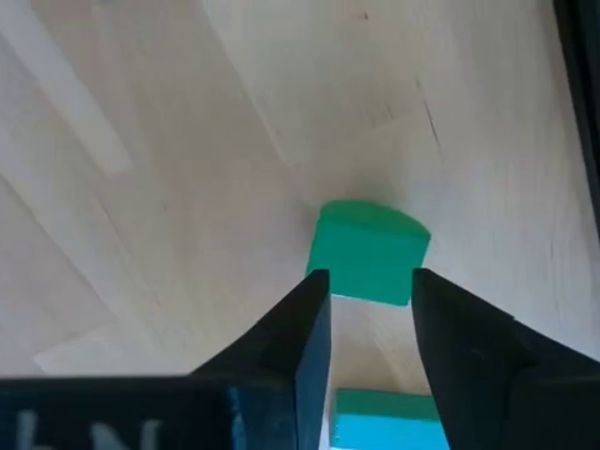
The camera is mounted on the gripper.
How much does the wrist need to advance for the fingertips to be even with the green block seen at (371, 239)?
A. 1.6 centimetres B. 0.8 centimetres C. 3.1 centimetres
C
